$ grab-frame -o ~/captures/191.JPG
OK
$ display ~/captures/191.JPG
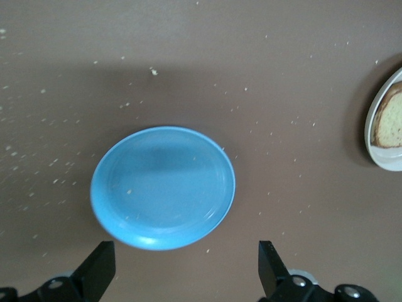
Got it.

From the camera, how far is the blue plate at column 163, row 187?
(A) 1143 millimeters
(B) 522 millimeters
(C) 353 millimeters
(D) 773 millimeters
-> (C) 353 millimeters
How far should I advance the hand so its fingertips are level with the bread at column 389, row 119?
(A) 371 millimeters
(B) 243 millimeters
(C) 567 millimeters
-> (B) 243 millimeters
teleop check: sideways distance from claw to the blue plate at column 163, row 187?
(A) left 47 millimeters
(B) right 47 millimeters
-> (A) left 47 millimeters
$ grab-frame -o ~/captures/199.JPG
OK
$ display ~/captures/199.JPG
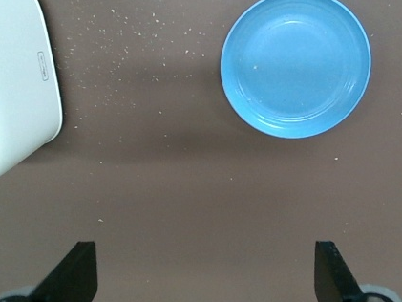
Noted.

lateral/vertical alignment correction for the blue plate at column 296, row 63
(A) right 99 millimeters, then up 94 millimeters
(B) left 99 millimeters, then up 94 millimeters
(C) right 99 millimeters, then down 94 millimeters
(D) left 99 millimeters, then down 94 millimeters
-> (A) right 99 millimeters, then up 94 millimeters
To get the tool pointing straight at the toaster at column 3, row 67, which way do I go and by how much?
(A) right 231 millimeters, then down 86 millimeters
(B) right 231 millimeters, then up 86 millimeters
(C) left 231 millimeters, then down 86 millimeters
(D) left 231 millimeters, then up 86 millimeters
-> (D) left 231 millimeters, then up 86 millimeters
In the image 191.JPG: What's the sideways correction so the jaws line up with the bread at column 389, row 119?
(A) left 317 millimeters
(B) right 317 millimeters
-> (B) right 317 millimeters
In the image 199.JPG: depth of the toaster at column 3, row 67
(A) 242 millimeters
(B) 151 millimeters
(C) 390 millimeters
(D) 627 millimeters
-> (C) 390 millimeters
